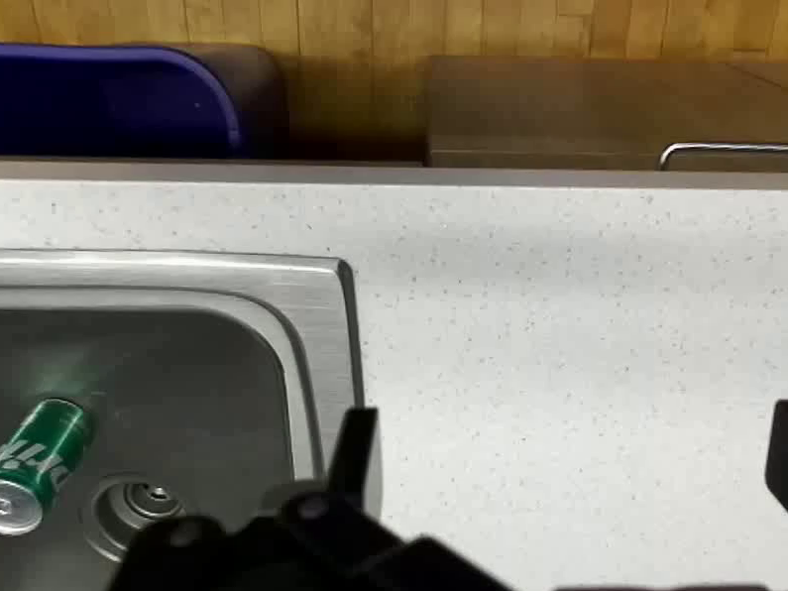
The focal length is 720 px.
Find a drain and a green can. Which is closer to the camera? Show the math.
Drain: pixel (130, 504), depth ≈ 71.6 cm
Green can: pixel (11, 497), depth ≈ 53.0 cm
Compare the depths: 53.0 < 71.6
Closer to the camera: green can
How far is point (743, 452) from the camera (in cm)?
48.8
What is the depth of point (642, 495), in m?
0.51
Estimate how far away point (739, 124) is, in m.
0.70
